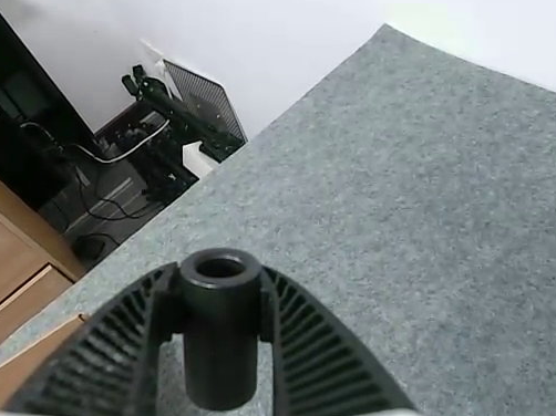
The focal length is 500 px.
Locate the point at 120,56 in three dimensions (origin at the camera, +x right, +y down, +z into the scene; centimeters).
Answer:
(-45.0, -43.2, 140.0)

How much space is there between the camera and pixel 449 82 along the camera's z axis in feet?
1.656

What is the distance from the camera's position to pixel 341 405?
8.5 cm

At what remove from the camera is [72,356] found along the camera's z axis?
0.303ft

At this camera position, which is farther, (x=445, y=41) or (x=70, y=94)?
(x=70, y=94)

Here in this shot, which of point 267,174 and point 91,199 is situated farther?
point 91,199

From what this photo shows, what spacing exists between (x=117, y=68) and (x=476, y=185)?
1.225 metres

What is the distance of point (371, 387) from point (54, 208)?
5.405ft

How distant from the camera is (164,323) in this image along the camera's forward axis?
4.65 inches

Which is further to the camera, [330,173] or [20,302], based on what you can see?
[20,302]

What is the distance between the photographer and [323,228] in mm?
464

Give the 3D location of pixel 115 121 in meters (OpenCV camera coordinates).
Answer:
(-0.496, -0.266, 1.505)

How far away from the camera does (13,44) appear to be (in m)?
1.231

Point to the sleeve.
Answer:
[219,357]

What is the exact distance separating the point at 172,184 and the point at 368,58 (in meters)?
0.874

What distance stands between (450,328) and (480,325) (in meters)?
0.020

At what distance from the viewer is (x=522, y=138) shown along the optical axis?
1.469ft

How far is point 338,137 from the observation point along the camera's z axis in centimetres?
51.5
